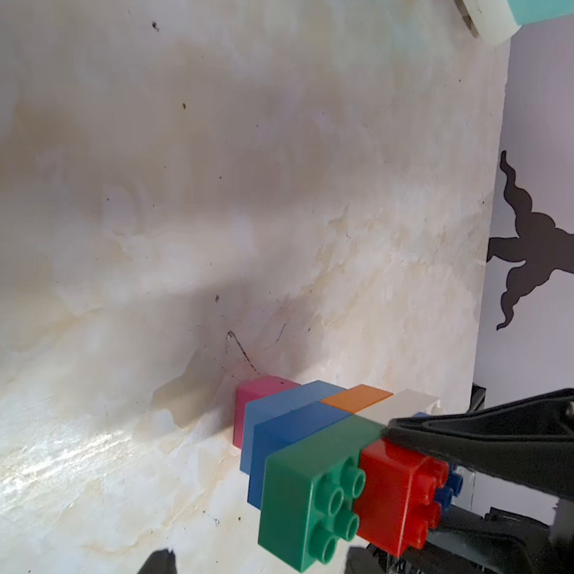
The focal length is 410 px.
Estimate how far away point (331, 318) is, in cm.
27.2
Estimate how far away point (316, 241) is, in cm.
24.6
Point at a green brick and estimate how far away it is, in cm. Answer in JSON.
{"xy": [312, 497], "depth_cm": 12.9}
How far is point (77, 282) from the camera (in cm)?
13.8
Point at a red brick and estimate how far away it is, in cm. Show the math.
Position in the image: (396, 497)
Edge pixels: (388, 552), (407, 450)
Apparent span = √((407 - 388)² + (552 - 450)²) = 104 px
Real span ≈ 3.5 cm
Depth = focal length · real span / apparent span = 410 · 3.5 / 104 = 13.8 cm
